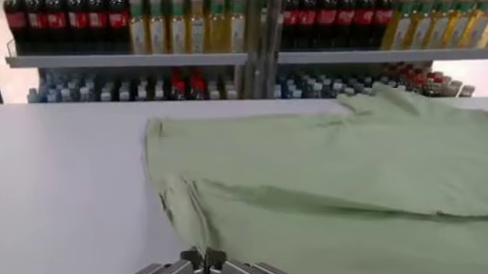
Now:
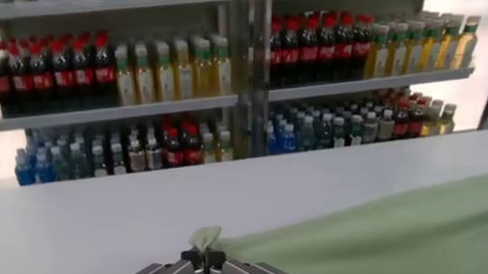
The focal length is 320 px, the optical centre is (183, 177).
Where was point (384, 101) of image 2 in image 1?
[400, 77]
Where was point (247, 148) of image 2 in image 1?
hidden
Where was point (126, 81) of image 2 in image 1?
[138, 29]
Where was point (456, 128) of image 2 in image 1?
hidden
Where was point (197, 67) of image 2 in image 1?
[210, 20]
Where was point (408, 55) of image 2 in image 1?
[431, 28]
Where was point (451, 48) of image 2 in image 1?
[480, 25]
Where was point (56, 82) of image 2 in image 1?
[70, 23]
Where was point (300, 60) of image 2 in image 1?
[316, 23]
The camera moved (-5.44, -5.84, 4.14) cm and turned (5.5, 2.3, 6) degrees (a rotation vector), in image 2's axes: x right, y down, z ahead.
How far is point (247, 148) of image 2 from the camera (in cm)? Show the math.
Same point in image 1: hidden, so can't triangulate
Depth ≈ 122.2 cm
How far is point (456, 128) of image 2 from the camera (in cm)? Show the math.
Same point in image 1: hidden, so can't triangulate
Depth ≈ 214.6 cm
